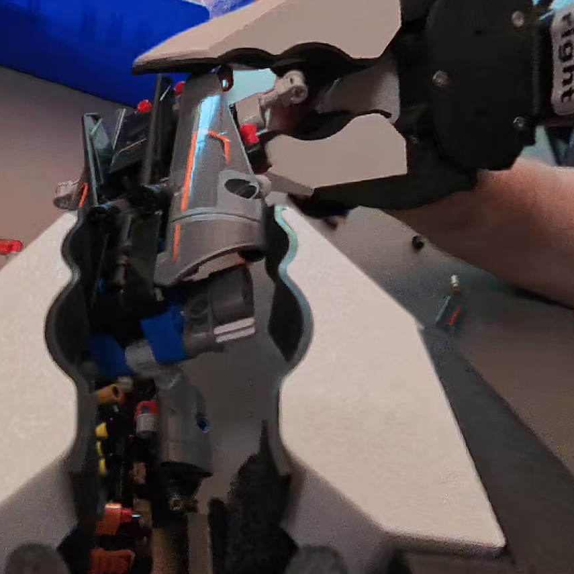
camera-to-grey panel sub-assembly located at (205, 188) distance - 13.6cm
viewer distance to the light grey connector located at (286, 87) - 19.5cm
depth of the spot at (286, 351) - 10.9cm
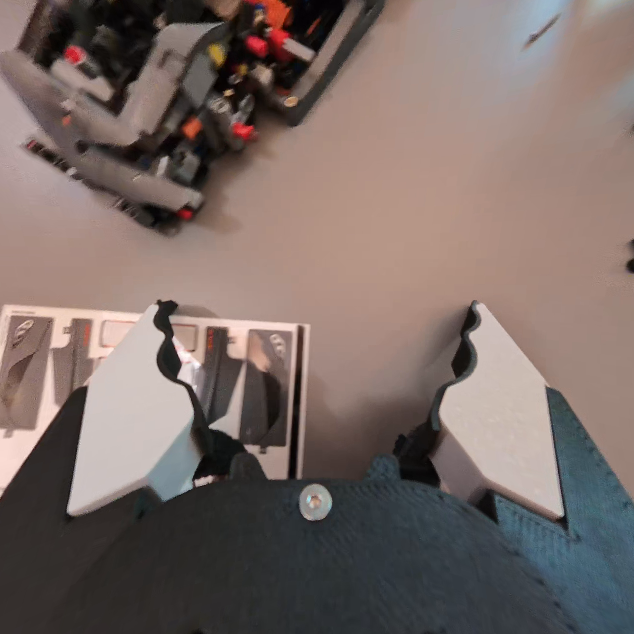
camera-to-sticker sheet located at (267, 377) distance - 13.4cm
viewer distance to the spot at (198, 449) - 7.0cm
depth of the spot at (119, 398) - 7.3cm
